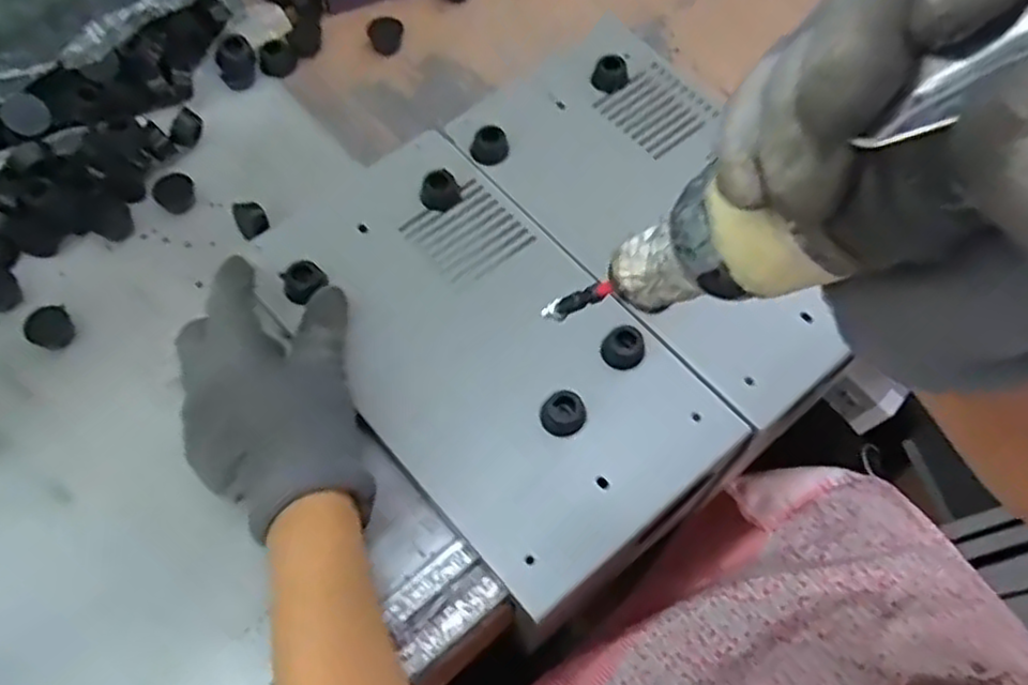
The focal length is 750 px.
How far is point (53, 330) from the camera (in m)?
0.427
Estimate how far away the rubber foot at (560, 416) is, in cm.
39.9
